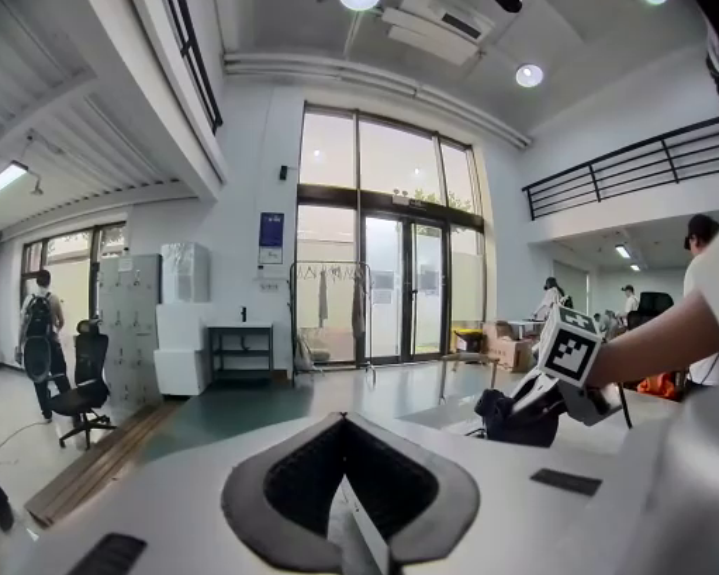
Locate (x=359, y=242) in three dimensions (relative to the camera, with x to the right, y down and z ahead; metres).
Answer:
(0.003, -0.632, 2.977)

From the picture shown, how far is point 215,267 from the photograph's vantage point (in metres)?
2.184

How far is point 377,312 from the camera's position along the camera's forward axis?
304.3cm

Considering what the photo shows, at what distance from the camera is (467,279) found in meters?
3.535

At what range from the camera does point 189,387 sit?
1.616 m

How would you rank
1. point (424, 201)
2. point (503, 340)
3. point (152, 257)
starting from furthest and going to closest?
point (424, 201) > point (503, 340) > point (152, 257)

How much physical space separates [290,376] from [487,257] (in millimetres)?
3744

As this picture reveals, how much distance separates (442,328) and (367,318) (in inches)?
51.22

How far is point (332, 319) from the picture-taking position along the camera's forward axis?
2.743m

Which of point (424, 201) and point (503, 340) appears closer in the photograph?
point (503, 340)

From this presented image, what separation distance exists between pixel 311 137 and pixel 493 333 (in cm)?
407.9

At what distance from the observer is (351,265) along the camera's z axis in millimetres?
2821

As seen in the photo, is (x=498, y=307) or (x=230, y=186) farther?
(x=498, y=307)

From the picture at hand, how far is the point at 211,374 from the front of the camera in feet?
6.192

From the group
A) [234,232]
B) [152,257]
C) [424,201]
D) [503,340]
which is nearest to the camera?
[152,257]

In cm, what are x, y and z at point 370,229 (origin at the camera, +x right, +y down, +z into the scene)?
(16.7, -84.1, 308.3)

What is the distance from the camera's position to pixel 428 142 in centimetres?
351.7

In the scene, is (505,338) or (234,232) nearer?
(234,232)

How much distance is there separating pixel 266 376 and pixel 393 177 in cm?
333.1

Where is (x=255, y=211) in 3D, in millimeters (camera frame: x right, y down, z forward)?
(-1244, -951, 2375)

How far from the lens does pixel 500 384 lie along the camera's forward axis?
7.319ft

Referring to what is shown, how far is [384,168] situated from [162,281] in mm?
3373

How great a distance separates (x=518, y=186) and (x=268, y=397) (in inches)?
225.74
